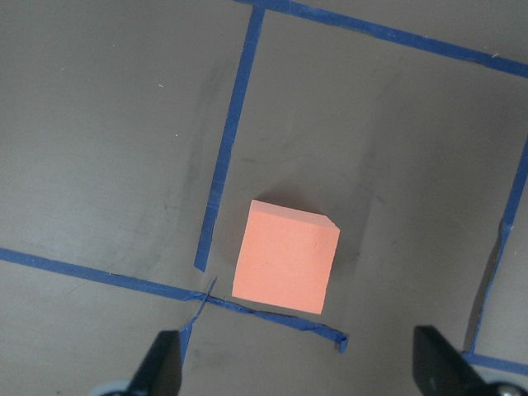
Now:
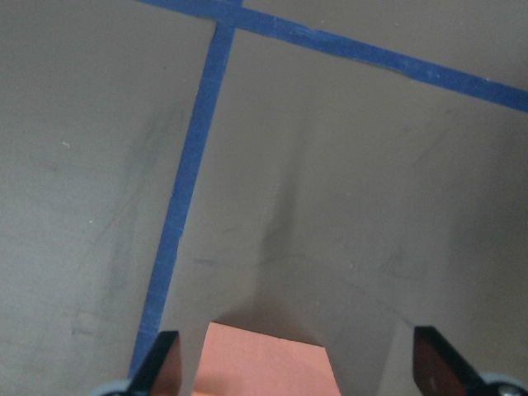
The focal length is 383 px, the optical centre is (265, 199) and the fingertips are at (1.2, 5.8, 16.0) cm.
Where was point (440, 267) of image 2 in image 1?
[398, 161]
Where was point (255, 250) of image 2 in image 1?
[280, 152]
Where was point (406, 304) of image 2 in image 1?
[377, 186]
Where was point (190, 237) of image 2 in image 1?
[239, 144]
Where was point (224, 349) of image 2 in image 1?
[262, 217]
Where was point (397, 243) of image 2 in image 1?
[370, 145]
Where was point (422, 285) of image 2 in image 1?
[387, 173]
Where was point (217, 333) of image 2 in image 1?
[257, 207]
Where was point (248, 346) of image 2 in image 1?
[277, 215]
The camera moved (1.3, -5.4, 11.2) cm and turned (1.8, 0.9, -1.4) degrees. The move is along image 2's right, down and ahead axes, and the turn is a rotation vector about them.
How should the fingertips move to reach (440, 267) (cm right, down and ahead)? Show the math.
Same point in image 1: (398, 161)
Lens distortion: small
With the camera's turn undone = (398, 161) rotated by (-1.8, -0.9, 1.4) degrees = (392, 176)
Disparity in y = 176 - 267 = -91 px
Pixels from centre = 176 - 199 = -23 px
Depth = (focal length × move down - pixels from centre × move ahead) / disparity = (383 × (-5.4) - (-23) × 11.2) / (-91) = (-2068.2 - (-257.6)) / (-91) = -1810.6 / (-91) = 19.9 cm
Right of the camera = (x - centre x) × depth / focal length = (440 - 265) × 19.9 / 383 = 9.1 cm
Down from the camera = (y - centre y) × depth / focal length = (267 - 199) × 19.9 / 383 = 3.5 cm
From the fingertips = (right, down, depth) - fingertips = (9.1, 3.5, 19.9) - (1.2, 5.8, 16.0) = (7.9, -2.3, 3.9) cm
Between the fingers? no
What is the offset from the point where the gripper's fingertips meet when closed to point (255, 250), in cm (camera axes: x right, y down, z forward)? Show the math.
Same point in image 1: (280, 152)
Lens distortion: small
With the camera's turn undone = (280, 152) rotated by (-1.8, -0.9, 1.4) degrees = (275, 164)
Disparity in y = 164 - 250 = -86 px
Pixels from centre = 164 - 199 = -35 px
Depth = (focal length × move down - pixels from centre × move ahead) / disparity = (383 × (-5.4) - (-35) × 11.2) / (-86) = (-2068.2 - (-392)) / (-86) = -1676.2 / (-86) = 19.5 cm
Right of the camera = (x - centre x) × depth / focal length = (255 - 265) × 19.5 / 383 = -0.5 cm
Down from the camera = (y - centre y) × depth / focal length = (250 - 199) × 19.5 / 383 = 2.6 cm
From the fingertips = (right, down, depth) - fingertips = (-0.5, 2.6, 19.5) - (1.2, 5.8, 16.0) = (-1.7, -3.2, 3.5) cm
Between the fingers? no
